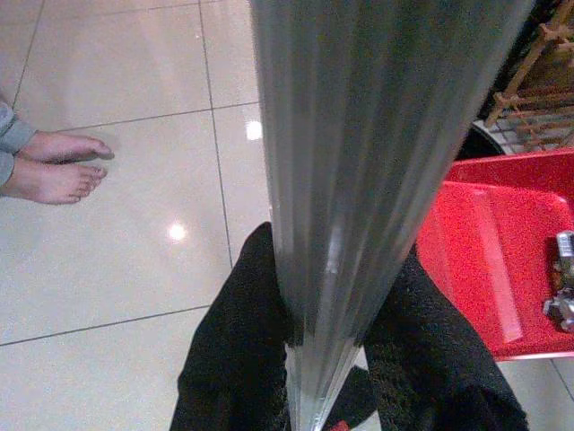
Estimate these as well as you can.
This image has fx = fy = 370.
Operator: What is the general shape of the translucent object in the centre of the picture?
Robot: Long and narrow, tapering downwards
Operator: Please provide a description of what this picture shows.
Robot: The picture shows a long, pale, translucent object held upright close to the camera above a glossy tiled floor, with dark-clothed legs below it, a red tray on the right and a person's bare feet on the left.
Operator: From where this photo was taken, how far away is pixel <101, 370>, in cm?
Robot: Pixel <101, 370> has a depth from the camera of 69.3 centimetres.
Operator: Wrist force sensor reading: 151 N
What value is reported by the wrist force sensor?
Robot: 151 N
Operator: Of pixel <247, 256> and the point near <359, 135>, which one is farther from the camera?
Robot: Out of the point near <359, 135> and pixel <247, 256>, the one further from the camera is pixel <247, 256>.
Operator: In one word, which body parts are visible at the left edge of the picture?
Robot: Feet
